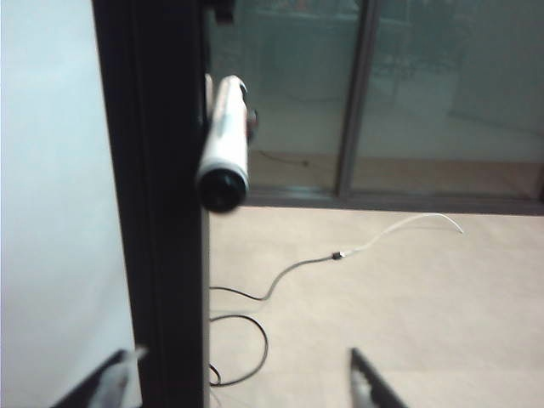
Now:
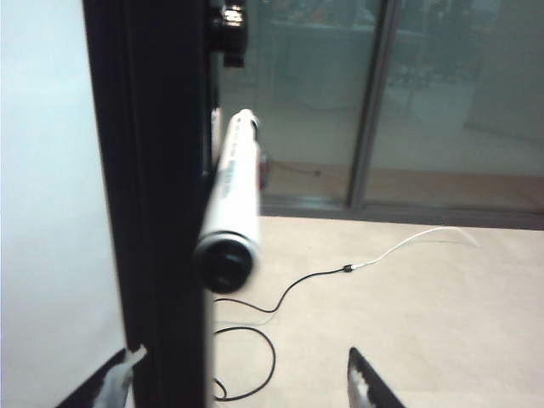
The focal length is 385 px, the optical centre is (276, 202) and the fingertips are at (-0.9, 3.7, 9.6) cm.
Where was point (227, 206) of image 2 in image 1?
[222, 144]
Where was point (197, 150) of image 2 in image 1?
[193, 95]
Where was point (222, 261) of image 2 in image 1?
[219, 184]
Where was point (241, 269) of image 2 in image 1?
[235, 194]
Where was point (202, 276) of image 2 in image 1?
[201, 195]
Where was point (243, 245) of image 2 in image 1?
[237, 173]
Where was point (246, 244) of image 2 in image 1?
[240, 173]
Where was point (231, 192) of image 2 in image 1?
[225, 134]
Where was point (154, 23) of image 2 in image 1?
out of view
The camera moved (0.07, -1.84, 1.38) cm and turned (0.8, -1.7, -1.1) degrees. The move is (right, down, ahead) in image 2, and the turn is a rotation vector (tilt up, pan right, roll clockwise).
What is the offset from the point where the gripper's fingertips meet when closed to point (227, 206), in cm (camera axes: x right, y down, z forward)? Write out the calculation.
Same point in image 1: (222, 144)
Lens distortion: small
Corrected for the turn = (222, 144) rotated by (-0.8, 1.7, 1.1) degrees = (235, 149)
Shift in y = 149 - 206 = -57 px
Pixels from centre = 149 - 202 = -53 px
Depth = (focal length × move down - pixels from centre × move ahead) / shift = (385 × (-1.84) - (-53) × 1.38) / (-57) = (-708.4 - (-73.14)) / (-57) = -635.26 / (-57) = 11.1 cm
Right of the camera = (x - centre x) × depth / focal length = (227 - 276) × 11.1 / 385 = -1.4 cm
Down from the camera = (y - centre y) × depth / focal length = (206 - 202) × 11.1 / 385 = 0.1 cm
From the fingertips = (right, down, depth) - fingertips = (-1.4, 0.1, 11.1) - (-0.9, 3.7, 9.6) = (-0.5, -3.6, 1.5) cm
Between the fingers? no
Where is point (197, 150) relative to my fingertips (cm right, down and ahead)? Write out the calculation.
Same point in image 1: (193, 95)
Lens distortion: small
Corrected for the turn = (193, 95) rotated by (-0.8, 1.7, 1.1) degrees = (207, 100)
Shift in y = 100 - 150 = -50 px
Pixels from centre = 100 - 202 = -102 px
Depth = (focal length × move down - pixels from centre × move ahead) / shift = (385 × (-1.84) - (-102) × 1.38) / (-50) = (-708.4 - (-140.76)) / (-50) = -567.64 / (-50) = 11.4 cm
Right of the camera = (x - centre x) × depth / focal length = (197 - 276) × 11.4 / 385 = -2.3 cm
Down from the camera = (y - centre y) × depth / focal length = (150 - 202) × 11.4 / 385 = -1.5 cm
From the fingertips = (right, down, depth) - fingertips = (-2.3, -1.5, 11.4) - (-0.9, 3.7, 9.6) = (-1.4, -5.2, 1.8) cm
Between the fingers? no
